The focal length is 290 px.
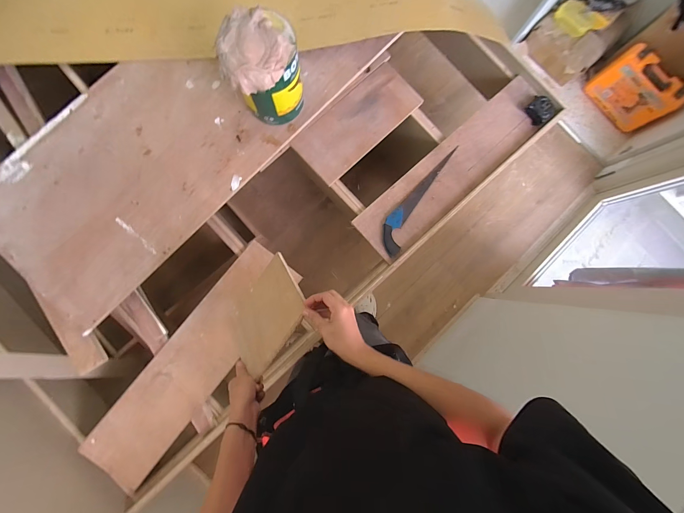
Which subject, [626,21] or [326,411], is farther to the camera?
[626,21]

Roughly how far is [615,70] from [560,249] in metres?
0.867

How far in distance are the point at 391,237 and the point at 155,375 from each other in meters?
0.865

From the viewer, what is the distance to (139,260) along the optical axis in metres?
0.798

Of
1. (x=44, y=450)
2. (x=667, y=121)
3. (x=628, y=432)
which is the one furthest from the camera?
(x=667, y=121)

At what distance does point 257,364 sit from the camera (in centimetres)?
57.9

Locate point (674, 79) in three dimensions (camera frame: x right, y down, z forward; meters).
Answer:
(1.416, -0.756, 1.247)

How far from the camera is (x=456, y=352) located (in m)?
1.145

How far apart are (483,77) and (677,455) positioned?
126.2 cm

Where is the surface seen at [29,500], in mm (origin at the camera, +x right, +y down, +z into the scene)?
(-811, 634, 759)

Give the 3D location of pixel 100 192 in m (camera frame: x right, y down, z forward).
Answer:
(-0.672, -0.179, 0.816)

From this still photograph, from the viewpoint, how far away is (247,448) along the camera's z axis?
0.465 m

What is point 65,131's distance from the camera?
2.698 ft

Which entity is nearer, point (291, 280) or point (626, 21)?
point (291, 280)

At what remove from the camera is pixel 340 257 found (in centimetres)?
149.0

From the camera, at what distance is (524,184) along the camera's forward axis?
4.896ft

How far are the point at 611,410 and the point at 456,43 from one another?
1.296 m

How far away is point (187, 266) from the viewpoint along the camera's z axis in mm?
1301

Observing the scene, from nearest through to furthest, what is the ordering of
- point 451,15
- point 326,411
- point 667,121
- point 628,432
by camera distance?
point 326,411 → point 628,432 → point 451,15 → point 667,121

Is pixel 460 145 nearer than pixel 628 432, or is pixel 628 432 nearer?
pixel 628 432

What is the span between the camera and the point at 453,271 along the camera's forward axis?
4.817ft

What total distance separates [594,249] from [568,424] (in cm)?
176.1

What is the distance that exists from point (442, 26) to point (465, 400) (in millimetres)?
1327
